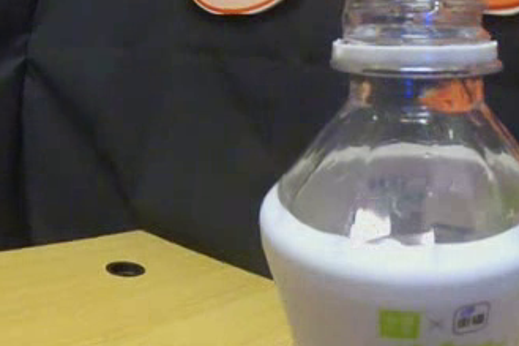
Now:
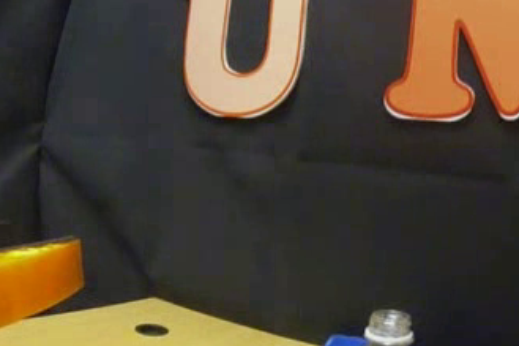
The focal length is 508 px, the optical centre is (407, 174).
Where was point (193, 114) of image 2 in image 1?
[190, 14]
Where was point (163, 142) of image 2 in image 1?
[156, 49]
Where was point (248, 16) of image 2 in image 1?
out of view
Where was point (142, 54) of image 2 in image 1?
out of view
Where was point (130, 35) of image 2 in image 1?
out of view
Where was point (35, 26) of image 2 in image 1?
out of view
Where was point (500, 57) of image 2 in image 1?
out of view
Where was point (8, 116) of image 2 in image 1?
out of view
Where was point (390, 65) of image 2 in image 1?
out of view
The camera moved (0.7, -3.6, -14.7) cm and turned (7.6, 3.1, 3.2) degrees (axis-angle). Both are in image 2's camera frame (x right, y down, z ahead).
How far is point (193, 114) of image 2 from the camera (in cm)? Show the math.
In image 1: (190, 14)
Lens distortion: too large to triangulate
Depth by eye ≈ 79.7 cm
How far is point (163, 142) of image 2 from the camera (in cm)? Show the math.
In image 1: (156, 49)
Lens distortion: too large to triangulate
Depth by eye ≈ 82.4 cm
